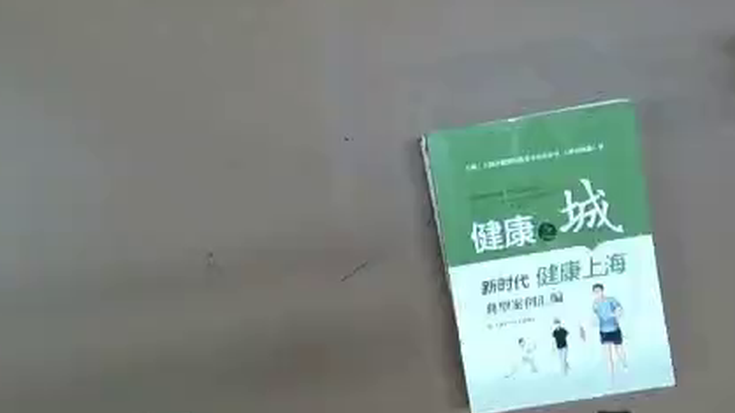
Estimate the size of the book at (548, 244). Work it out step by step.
True span ≈ 23.9 cm
Edges: (526, 117), (575, 399)
Span in pixels = sqrt((575 - 526)^2 + (399 - 117)^2) = 286 px
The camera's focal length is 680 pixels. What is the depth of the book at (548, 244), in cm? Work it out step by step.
Distance from the camera = focal length * true span / span in pixels = 680 * 23.9 / 286 = 56.8 cm
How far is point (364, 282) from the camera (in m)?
0.599
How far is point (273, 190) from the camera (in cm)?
59.6
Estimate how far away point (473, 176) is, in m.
0.558
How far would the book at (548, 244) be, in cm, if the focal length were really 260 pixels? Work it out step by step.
Distance from the camera = focal length * true span / span in pixels = 260 * 23.9 / 286 = 21.7 cm
